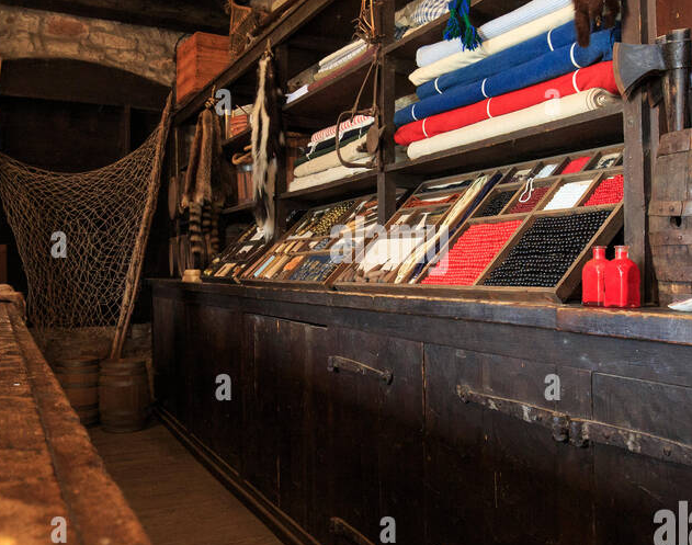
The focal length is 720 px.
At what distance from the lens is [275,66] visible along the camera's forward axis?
165 inches

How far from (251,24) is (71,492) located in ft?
15.8

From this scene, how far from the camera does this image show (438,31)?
106 inches

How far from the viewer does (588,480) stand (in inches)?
60.4

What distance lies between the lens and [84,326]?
622 centimetres

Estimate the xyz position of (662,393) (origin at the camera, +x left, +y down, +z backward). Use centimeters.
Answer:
(-63, 24, -137)

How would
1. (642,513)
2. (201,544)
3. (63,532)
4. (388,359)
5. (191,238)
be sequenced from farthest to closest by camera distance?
(191,238)
(201,544)
(388,359)
(642,513)
(63,532)

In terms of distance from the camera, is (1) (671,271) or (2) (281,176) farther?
(2) (281,176)

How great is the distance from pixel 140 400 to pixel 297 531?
2.84m

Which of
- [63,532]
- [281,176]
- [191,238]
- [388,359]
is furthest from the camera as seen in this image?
[191,238]

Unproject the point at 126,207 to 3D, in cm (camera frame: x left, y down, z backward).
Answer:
(185, -54, -625)

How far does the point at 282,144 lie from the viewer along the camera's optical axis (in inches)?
166

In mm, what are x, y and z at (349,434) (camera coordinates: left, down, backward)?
(-18, 603, -2627)

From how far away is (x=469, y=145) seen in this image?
7.95 ft

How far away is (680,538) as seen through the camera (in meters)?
1.32

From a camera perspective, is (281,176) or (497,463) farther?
(281,176)

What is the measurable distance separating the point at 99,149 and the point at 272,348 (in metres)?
3.93

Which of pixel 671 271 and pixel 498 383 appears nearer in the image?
pixel 671 271

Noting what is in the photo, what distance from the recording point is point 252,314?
11.9 feet

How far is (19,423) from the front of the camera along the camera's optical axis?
32.4 inches

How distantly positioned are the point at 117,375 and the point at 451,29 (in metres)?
4.01

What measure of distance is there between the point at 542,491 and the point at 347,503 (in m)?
1.14

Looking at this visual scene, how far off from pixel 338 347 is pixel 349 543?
28.8 inches
